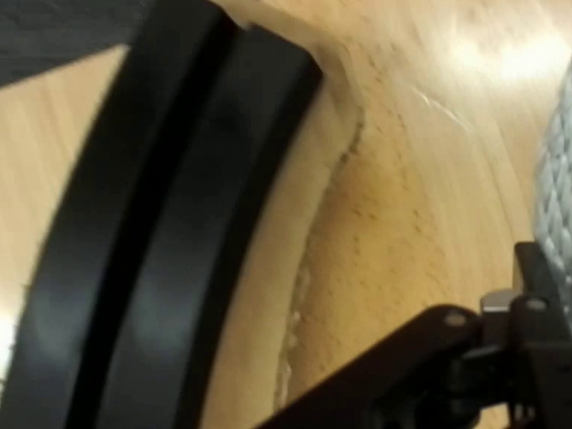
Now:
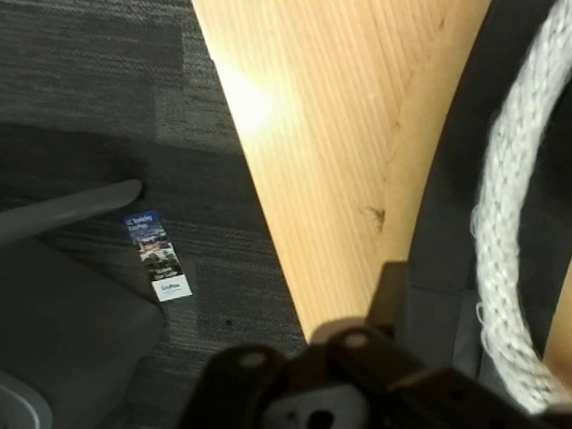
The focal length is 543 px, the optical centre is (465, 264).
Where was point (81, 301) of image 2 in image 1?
out of view
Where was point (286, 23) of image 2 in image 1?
[28, 205]
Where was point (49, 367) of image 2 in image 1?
out of view
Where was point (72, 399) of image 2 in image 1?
out of view
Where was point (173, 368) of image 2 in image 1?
out of view
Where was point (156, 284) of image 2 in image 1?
out of view
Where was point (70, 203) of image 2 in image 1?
out of view
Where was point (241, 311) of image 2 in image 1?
out of view
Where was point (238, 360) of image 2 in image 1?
on the gripper
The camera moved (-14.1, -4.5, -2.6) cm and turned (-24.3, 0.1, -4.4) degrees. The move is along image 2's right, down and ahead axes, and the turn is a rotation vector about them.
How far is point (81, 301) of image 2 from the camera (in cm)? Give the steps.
Match in image 1: out of view, so can't triangulate
Estimated depth ≈ 128.1 cm
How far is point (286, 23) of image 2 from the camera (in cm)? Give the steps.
Match in image 1: (28, 205)
Lens distortion: small
Corrected for the turn = (28, 205) rotated by (24.3, -0.1, 4.4) degrees = (-32, -99)
Shift in x = -32 - 286 = -318 px
Pixels from centre = -32 - 465 = -497 px
Depth = (focal length · move right - pixels from centre · move ahead) / shift = (543 · (-14.1) - (-497) · (-2.6)) / (-318) = (-7656.3 - 1292.2) / (-318) = -8948.5 / (-318) = 28.1 cm
